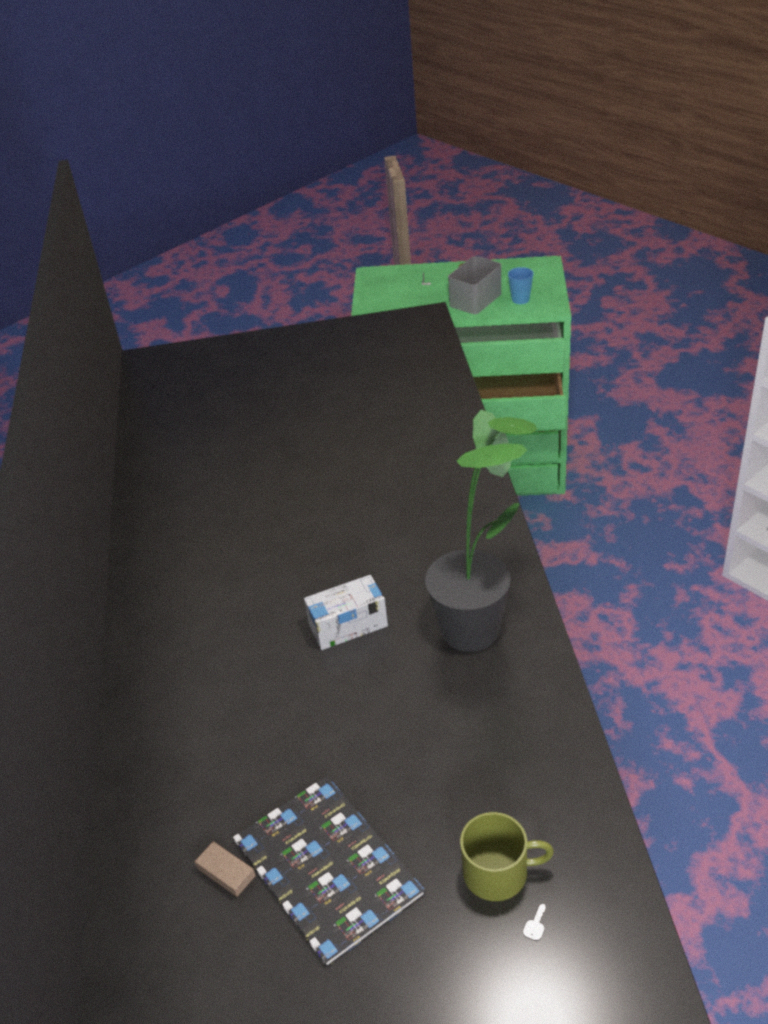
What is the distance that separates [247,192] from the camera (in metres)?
4.642

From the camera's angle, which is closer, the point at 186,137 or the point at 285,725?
the point at 285,725

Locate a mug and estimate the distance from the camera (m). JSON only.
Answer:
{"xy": [497, 851], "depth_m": 1.578}

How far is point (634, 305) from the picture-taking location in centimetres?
389.6

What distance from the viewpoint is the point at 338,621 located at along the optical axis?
1870 mm

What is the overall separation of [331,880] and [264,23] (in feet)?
12.186

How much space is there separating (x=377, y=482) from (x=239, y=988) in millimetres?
1042

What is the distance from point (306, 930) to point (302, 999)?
91 millimetres

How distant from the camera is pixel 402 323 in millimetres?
2659

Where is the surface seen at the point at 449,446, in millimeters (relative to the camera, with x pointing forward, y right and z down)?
(2288, 136, -136)

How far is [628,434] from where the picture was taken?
335.7 centimetres

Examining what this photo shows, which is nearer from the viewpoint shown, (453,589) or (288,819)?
(288,819)

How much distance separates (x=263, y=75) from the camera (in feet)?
14.552

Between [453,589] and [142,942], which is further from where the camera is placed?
[453,589]

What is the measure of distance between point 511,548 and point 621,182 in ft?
9.300

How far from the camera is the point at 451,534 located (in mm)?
2088

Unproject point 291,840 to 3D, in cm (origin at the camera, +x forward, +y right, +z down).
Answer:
(161.2, -13.5, 48.1)

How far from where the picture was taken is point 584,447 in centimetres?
332.8

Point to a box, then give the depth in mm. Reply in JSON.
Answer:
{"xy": [225, 868], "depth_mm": 1576}
